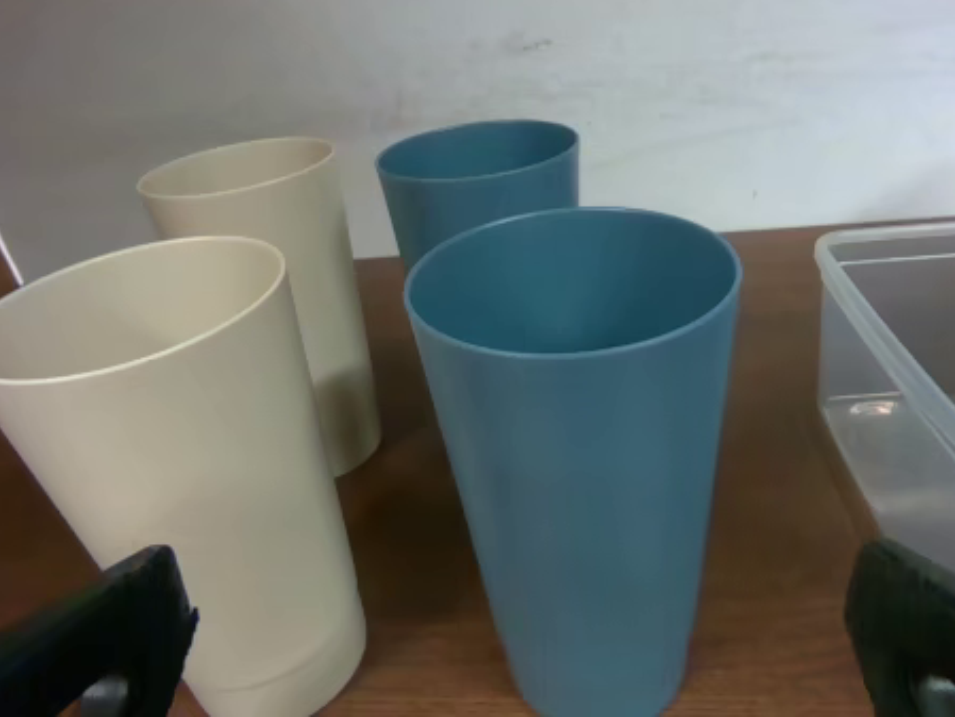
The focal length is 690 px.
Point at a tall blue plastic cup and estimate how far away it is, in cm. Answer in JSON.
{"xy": [573, 301], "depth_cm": 24.1}
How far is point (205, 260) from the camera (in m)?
0.241
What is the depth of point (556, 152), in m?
0.324
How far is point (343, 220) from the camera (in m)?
0.335
